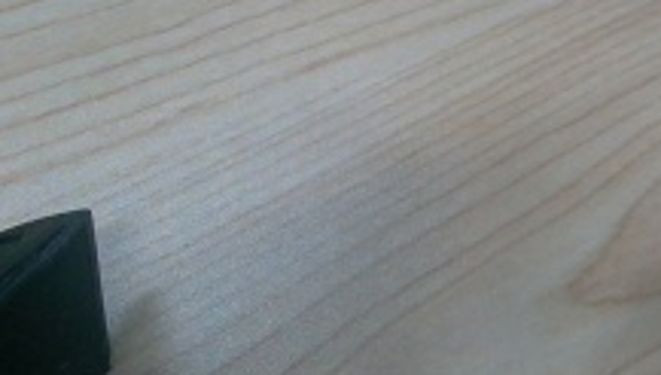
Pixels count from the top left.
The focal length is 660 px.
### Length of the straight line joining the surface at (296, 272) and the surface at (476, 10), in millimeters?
approximately 61 millimeters

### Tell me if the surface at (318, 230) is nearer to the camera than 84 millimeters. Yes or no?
no

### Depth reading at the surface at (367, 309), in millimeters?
approximately 100 millimeters

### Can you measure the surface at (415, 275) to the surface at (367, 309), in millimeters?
approximately 9 millimeters

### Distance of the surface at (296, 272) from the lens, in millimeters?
approximately 103 millimeters

